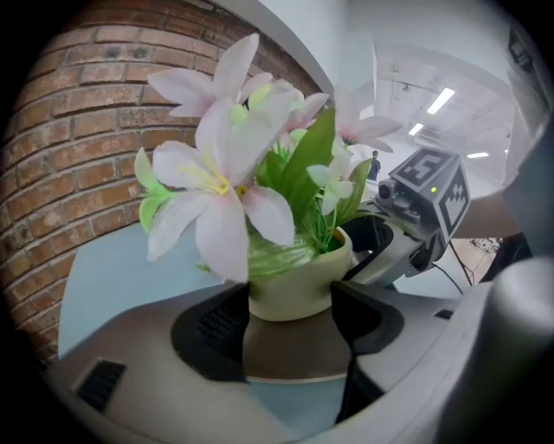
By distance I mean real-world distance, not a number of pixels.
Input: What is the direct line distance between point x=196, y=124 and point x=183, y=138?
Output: 55 millimeters
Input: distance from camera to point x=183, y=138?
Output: 265 millimeters
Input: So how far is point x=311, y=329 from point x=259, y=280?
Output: 76 millimeters
